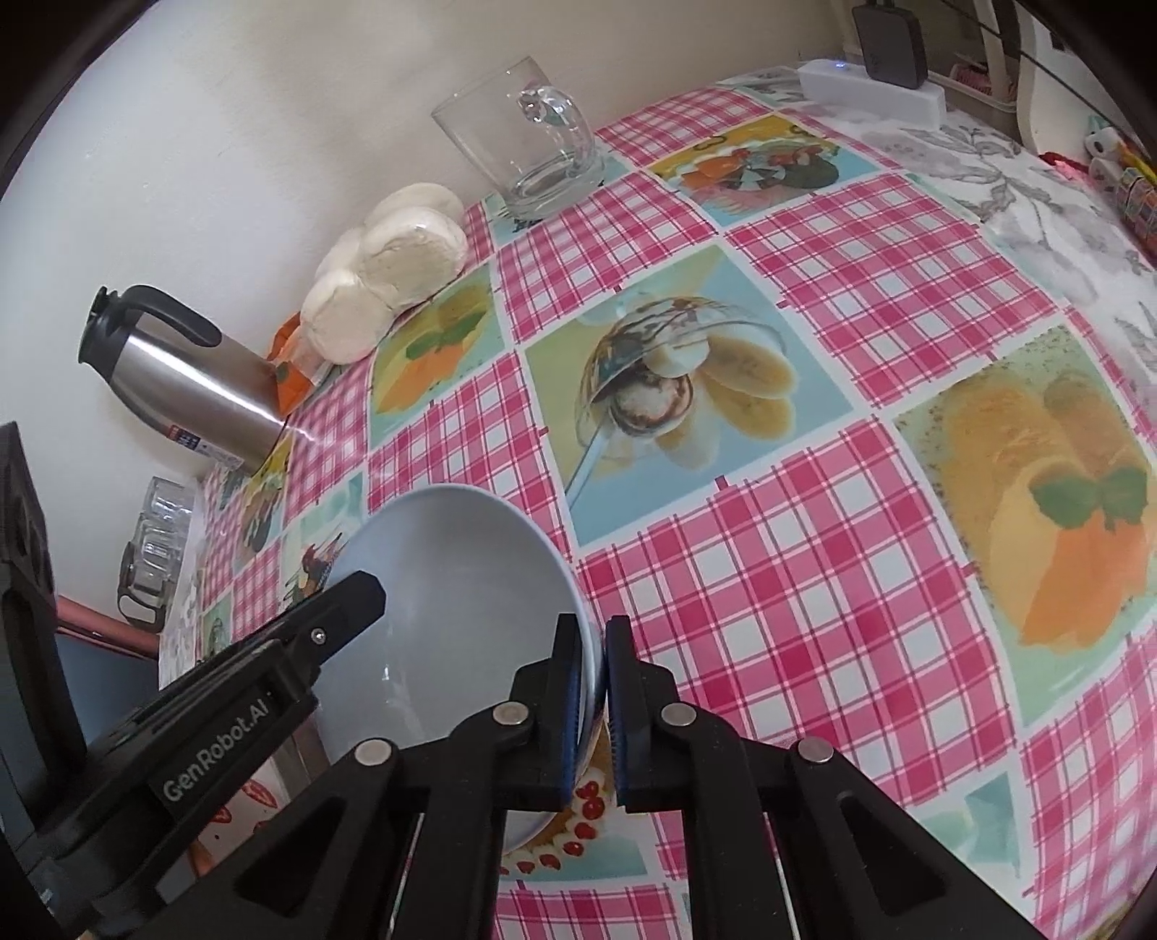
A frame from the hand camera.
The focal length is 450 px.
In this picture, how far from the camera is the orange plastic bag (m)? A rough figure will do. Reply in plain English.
Maybe 0.33 m.
